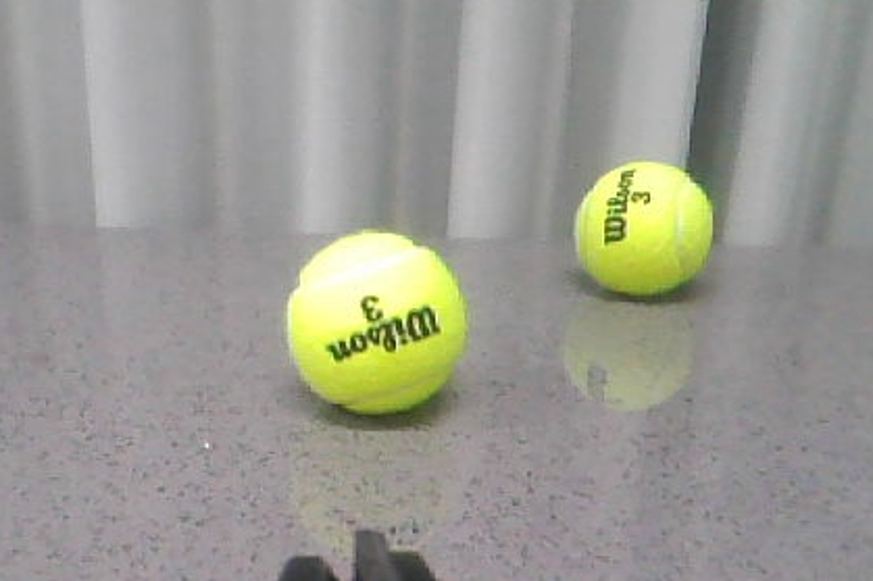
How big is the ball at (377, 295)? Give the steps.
Actual size ≈ 6.8 cm
Edge pixels: (377, 232), (377, 413)
Size in pixels = 413 - 232 = 181 px
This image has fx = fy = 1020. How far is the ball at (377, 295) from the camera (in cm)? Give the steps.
Depth = focal length · actual size / size in pixels = 1020 · 6.8 / 181 = 38.3 cm
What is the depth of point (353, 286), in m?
0.367
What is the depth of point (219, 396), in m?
0.415
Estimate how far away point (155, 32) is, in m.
0.639
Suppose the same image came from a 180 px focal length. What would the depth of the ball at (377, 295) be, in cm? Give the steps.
Depth = focal length · actual size / size in pixels = 180 · 6.8 / 181 = 6.8 cm
